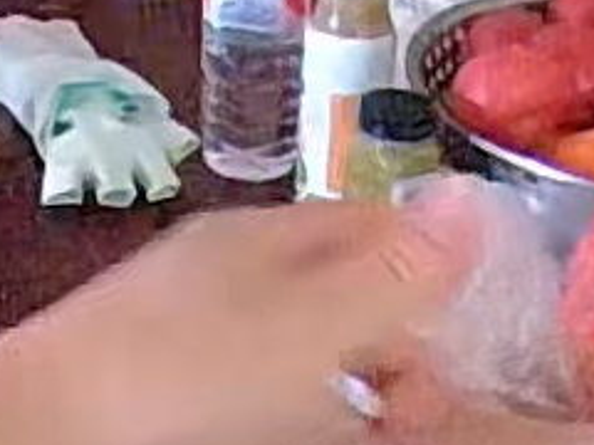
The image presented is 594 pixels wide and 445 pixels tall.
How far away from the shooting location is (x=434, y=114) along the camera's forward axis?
76.3 centimetres

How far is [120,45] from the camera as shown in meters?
1.47

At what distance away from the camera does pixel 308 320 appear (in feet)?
0.96

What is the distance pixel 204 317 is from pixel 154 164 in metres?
0.58

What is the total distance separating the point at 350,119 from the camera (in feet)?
2.53

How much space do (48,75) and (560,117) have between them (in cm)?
33.6

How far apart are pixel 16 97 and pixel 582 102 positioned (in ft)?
1.19

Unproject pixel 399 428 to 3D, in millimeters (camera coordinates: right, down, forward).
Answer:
(25, 51, 350)

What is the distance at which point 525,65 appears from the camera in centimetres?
79.1

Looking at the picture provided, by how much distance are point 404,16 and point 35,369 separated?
766mm

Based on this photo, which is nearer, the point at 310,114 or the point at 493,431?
the point at 493,431

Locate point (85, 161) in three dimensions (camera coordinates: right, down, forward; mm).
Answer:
(-128, -37, 840)

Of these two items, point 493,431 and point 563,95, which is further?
point 563,95

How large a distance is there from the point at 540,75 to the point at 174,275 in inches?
21.25

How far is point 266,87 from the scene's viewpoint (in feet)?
2.78

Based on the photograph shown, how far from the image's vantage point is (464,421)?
0.34 meters

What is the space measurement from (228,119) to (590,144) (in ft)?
0.73

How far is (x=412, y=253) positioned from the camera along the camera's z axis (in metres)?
0.31

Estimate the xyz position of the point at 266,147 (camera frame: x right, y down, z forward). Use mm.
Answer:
(-19, -47, 862)

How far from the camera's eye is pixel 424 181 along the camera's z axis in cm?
74.8

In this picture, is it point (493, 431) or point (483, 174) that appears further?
point (483, 174)
